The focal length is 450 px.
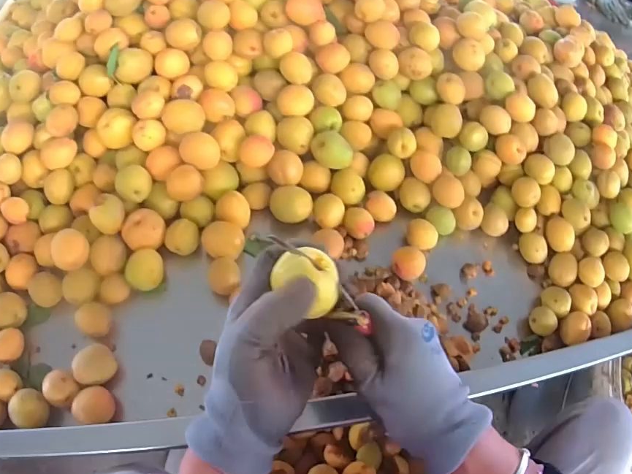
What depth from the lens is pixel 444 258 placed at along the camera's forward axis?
1.815ft

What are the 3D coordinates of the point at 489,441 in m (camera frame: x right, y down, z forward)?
(0.133, 0.138, 0.286)

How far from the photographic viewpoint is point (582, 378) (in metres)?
0.615

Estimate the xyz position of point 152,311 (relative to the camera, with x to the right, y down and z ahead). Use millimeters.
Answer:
(-174, 78, 453)

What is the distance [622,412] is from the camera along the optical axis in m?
0.400

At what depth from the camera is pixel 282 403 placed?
0.900 ft

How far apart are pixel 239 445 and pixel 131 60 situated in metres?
0.432

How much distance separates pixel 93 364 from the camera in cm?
38.0

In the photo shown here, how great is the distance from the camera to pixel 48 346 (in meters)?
0.412

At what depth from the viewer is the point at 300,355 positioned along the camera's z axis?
0.301 meters

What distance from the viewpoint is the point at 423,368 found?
29.1cm

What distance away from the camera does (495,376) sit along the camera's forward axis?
1.393ft

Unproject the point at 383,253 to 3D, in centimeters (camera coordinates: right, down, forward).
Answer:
(8.1, 1.8, 53.7)
